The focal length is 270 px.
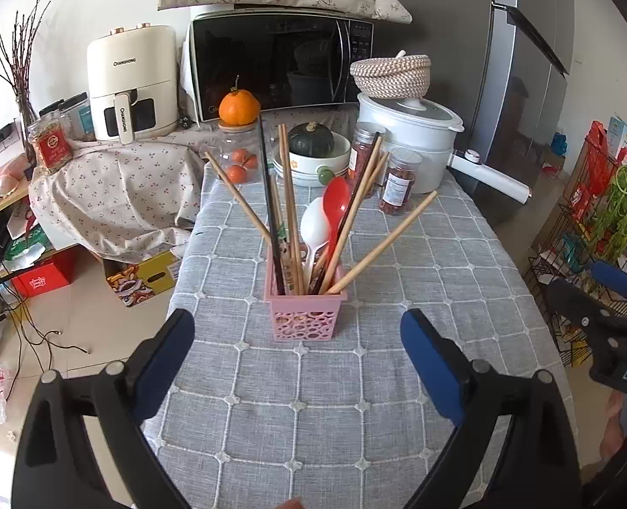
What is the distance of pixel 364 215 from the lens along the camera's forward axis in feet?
1.576

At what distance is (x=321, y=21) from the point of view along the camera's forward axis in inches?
16.73

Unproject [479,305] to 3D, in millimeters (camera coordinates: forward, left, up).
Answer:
(351, -261, -83)

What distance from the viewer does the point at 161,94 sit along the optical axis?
0.448 meters

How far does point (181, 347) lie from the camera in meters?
0.092

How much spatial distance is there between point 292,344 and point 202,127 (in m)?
0.539

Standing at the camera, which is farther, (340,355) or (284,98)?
(284,98)

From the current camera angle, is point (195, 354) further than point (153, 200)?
No

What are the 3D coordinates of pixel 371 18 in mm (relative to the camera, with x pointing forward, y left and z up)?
(440, -155, 569)

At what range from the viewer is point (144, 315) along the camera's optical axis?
0.624m

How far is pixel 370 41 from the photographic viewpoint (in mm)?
503

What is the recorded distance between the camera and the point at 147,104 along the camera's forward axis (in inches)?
17.20

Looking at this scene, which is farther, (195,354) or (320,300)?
(195,354)

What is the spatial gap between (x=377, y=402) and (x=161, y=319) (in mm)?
611

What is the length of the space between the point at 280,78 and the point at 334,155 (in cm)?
22.9

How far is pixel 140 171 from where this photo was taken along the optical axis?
479 mm

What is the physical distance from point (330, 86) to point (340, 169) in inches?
10.56

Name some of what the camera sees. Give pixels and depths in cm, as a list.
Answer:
- microwave [274,63]: 47.1 cm
- pink perforated holder [306,313]: 26.1 cm
- grey checked tablecloth [351,399]: 26.0 cm
- bowl [311,164]: 47.7 cm
- red spoon [337,197]: 25.6 cm
- white spoon [315,227]: 26.5 cm
